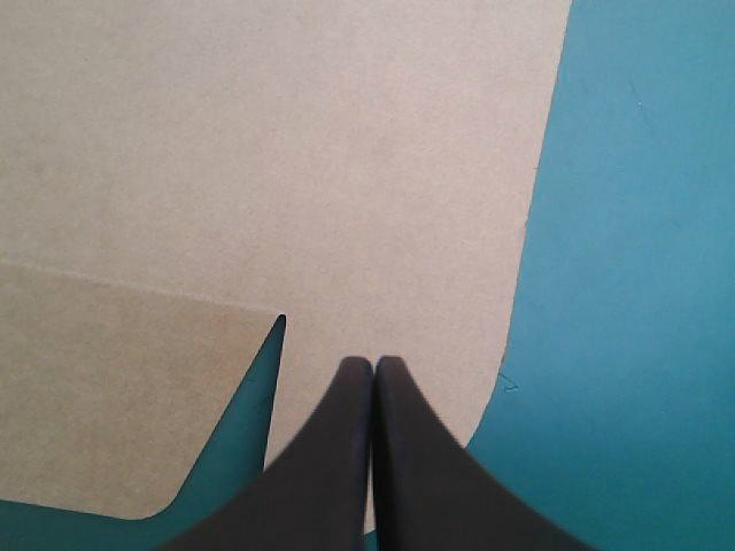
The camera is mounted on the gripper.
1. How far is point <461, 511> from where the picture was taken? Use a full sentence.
Point <461, 511> appears at a camera distance of 7 centimeters.
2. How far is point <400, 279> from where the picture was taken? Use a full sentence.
Point <400, 279> appears at a camera distance of 25 centimeters.
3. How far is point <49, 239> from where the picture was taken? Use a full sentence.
Point <49, 239> appears at a camera distance of 23 centimeters.
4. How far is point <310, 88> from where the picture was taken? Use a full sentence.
Point <310, 88> appears at a camera distance of 25 centimeters.
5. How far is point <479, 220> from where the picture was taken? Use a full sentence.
Point <479, 220> appears at a camera distance of 26 centimeters.
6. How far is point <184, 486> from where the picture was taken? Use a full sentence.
Point <184, 486> appears at a camera distance of 24 centimeters.
